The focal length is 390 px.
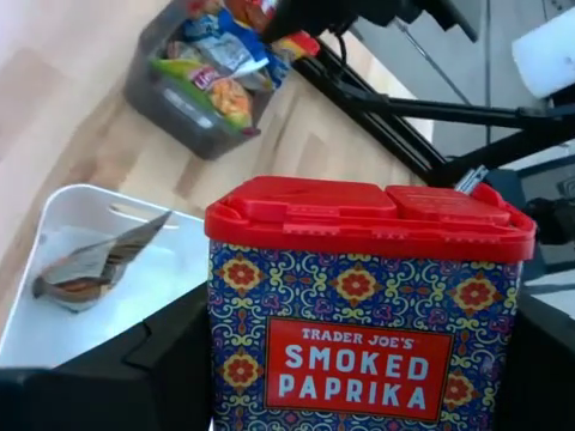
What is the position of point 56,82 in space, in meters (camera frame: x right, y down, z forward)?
(-0.214, -0.124, 0.368)

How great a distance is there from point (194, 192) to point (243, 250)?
14.33 inches

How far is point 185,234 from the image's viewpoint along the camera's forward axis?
1.144ft

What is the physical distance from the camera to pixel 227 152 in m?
0.43

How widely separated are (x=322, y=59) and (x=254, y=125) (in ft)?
0.81

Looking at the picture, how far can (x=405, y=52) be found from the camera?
261.2cm

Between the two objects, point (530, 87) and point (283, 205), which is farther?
point (530, 87)

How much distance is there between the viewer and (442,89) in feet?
9.15

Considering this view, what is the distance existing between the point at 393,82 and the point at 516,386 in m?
0.74

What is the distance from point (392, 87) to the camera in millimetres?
719

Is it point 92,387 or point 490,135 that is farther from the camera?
point 490,135

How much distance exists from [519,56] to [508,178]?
3033 mm

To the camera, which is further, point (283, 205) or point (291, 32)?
point (291, 32)

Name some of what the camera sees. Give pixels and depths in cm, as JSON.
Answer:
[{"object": "brown packet", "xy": [98, 256], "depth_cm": 28.9}, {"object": "red-lidded smoked paprika tin", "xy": [363, 310], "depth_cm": 7.2}]

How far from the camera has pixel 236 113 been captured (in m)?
0.38

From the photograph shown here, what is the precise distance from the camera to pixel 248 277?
7.3cm

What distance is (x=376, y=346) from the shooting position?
7.3 cm

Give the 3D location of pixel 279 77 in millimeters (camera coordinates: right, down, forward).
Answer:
(-8, -154, 435)
